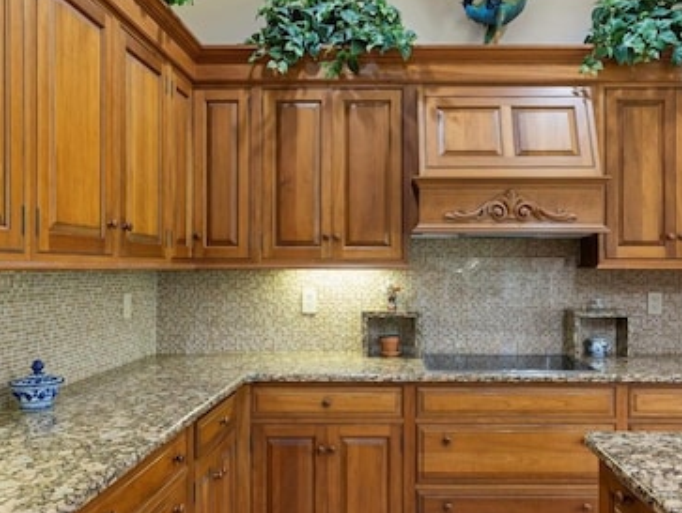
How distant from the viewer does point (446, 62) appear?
2816 mm

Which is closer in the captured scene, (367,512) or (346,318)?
(367,512)

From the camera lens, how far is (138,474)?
5.25ft

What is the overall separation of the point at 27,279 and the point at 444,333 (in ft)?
6.47

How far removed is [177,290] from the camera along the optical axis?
10.6 ft

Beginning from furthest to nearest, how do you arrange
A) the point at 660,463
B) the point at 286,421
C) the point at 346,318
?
the point at 346,318
the point at 286,421
the point at 660,463

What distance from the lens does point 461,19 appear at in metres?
3.21

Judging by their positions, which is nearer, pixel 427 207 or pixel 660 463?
pixel 660 463

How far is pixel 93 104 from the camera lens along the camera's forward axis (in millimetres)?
1936

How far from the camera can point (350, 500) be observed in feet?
8.41

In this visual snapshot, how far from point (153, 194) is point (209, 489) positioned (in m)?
1.20

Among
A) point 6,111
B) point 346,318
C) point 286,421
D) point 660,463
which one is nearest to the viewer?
point 660,463

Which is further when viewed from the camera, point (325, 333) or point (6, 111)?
point (325, 333)

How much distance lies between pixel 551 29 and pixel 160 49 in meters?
2.10

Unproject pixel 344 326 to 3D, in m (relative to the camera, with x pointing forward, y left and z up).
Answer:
(3.13, -0.03, -0.39)

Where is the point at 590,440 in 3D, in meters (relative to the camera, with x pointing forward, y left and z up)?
(1.48, -0.68, -0.50)

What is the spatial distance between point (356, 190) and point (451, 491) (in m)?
1.50

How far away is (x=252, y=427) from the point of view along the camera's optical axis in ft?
8.57

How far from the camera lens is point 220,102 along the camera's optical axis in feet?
9.58

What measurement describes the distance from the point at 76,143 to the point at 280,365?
1.40 meters

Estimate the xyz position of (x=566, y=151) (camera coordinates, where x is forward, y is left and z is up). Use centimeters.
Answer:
(268, -109, 50)

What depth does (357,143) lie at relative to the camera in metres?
2.85

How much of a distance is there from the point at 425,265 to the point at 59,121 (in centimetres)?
194
